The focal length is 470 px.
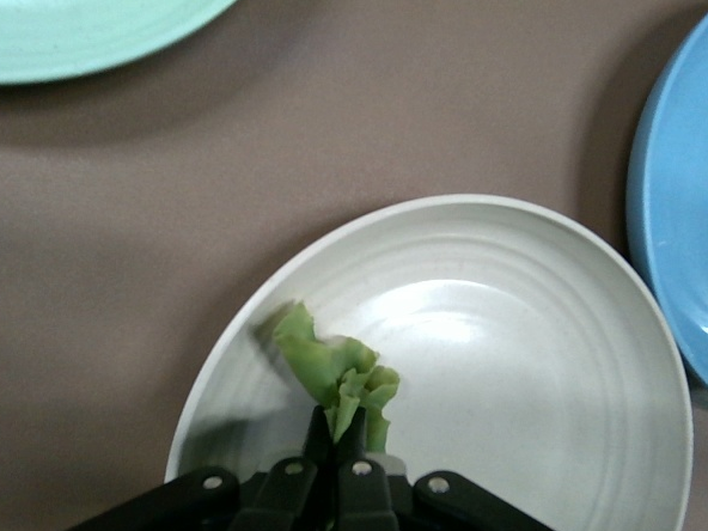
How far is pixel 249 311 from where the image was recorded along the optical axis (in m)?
0.14

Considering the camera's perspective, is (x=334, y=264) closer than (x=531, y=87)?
Yes

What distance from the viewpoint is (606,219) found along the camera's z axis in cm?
19.1

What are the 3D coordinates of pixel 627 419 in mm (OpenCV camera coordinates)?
(108, 61, 177)

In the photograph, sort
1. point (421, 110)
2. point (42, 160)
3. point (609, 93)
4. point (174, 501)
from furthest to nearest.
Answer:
point (609, 93) > point (421, 110) > point (42, 160) > point (174, 501)

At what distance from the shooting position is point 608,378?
6.94 inches

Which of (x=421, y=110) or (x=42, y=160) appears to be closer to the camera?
(x=42, y=160)

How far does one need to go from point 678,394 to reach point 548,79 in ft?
0.44

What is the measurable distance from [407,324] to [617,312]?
8.2 cm

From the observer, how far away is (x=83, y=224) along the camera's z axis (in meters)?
0.14

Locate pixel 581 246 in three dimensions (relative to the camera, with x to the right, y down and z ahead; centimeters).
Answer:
(8.2, -0.7, 16.5)

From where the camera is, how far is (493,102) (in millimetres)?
176

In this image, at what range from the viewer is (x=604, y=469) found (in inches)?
7.02

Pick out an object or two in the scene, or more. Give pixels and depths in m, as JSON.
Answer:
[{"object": "crumpled leaf", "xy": [335, 370], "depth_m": 0.140}]

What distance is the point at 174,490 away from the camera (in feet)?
0.36

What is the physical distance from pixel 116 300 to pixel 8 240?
0.03m

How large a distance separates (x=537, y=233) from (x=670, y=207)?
77 millimetres

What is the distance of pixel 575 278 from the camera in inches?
6.67
